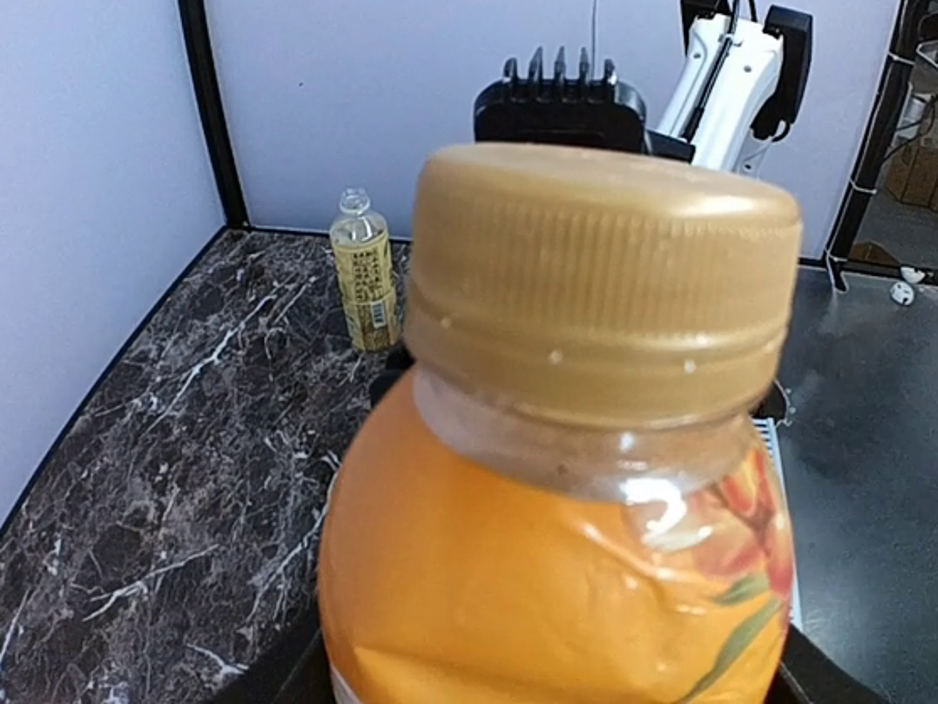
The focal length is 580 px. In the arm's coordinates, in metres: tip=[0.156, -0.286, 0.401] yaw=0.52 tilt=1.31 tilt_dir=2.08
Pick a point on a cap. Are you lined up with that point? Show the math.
Cap: pixel (603, 290)
Where the gripper would land if lowered straight down: (538, 608)
Error right in the image ≈ 0.003 m
Error up in the image ≈ 0.007 m
Image right, in the arm's axes = (cos(yaw), sin(yaw)) = (cos(0.52), sin(0.52)) = (0.868, 0.497)
Image up, in the arm's axes = (-sin(yaw), cos(yaw)) = (-0.497, 0.868)
Move = error right * image right + error up * image up = 0.003 * (0.868, 0.497) + 0.007 * (-0.497, 0.868) = (-0.001, 0.008) m
Target = tip + move = (0.156, -0.286) + (-0.001, 0.008) = (0.155, -0.278) m
Distance to move = sqrt((-0.001)^2 + 0.008^2) = 0.008 m
Lined up (within 0.02 m)? 0.008 < 0.02, so yes
